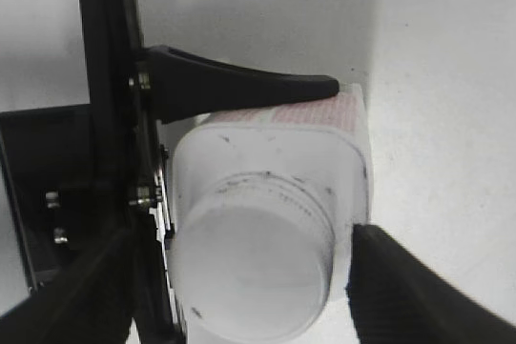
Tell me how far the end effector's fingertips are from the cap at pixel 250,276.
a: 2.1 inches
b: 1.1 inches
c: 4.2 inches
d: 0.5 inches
d: 0.5 inches
